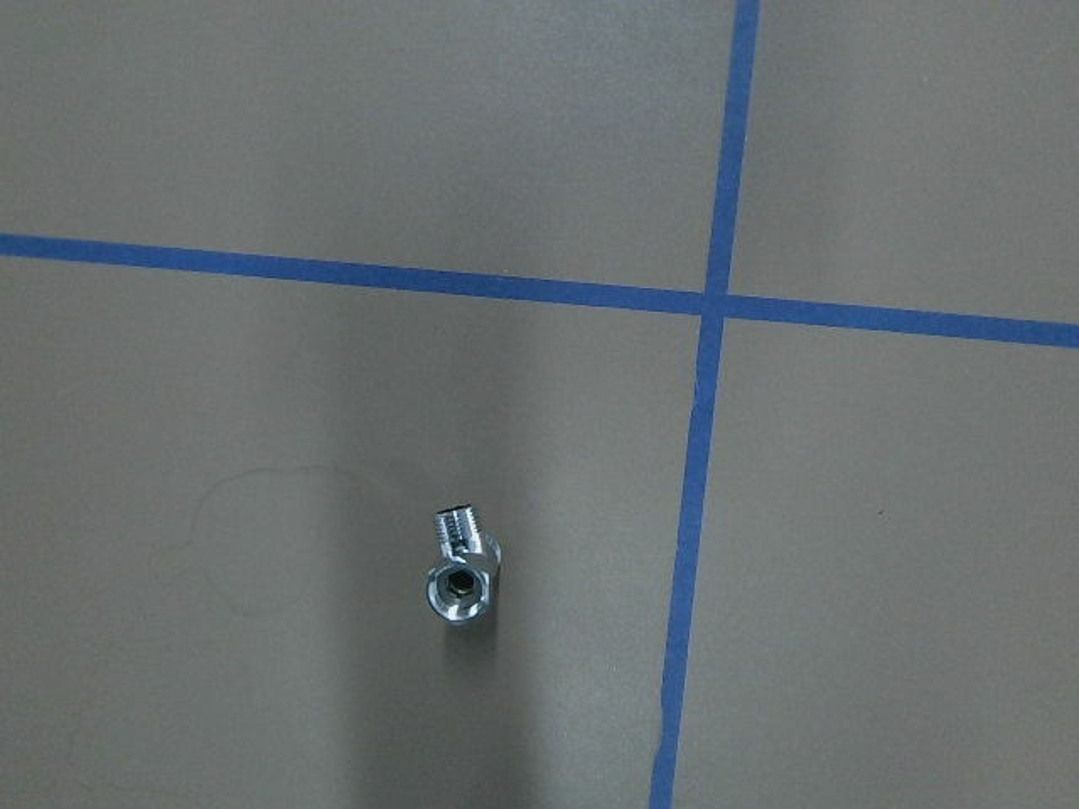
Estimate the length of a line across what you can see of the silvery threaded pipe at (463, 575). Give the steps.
Physical size ≈ 4.7 cm
Endpoints: (457, 624), (472, 507)
Size in the image = √((472 - 457)² + (624 - 507)²) = 118 px
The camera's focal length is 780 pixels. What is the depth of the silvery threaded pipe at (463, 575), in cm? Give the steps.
Distance = focal length · physical size / size in the image = 780 · 4.7 / 118 = 31.1 cm
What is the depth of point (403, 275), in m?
0.35
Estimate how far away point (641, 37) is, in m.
0.34
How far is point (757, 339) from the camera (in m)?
0.34
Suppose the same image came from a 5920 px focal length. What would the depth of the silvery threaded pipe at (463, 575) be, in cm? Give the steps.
Distance = focal length · physical size / size in the image = 5920 · 4.7 / 118 = 235.8 cm
